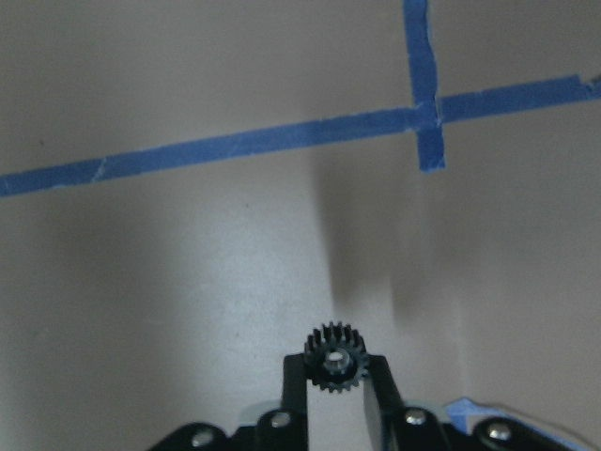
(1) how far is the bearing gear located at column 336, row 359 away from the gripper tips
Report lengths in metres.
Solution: 0.012m
